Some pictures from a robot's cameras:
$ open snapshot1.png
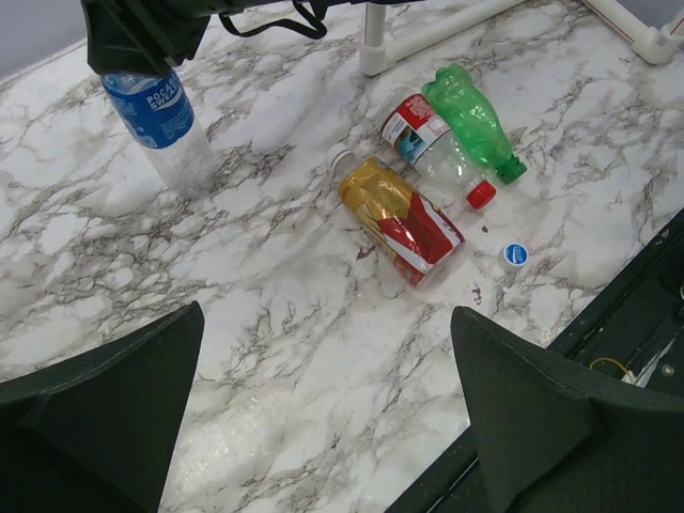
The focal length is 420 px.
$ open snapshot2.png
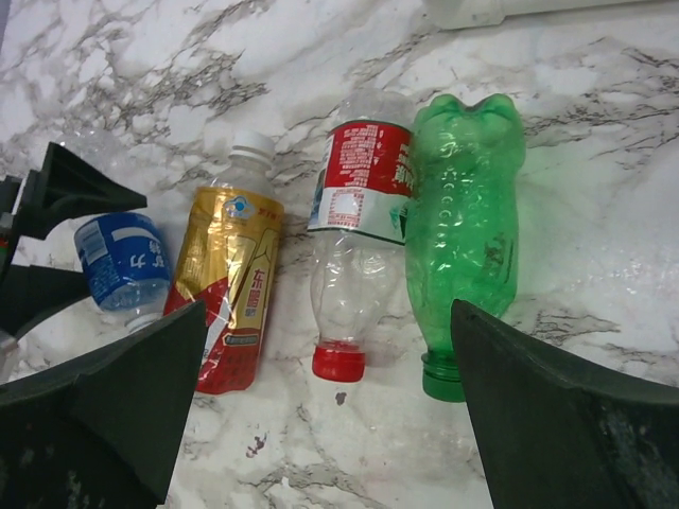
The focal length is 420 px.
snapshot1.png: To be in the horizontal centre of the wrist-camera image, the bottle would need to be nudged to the left.
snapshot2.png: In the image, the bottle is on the right.
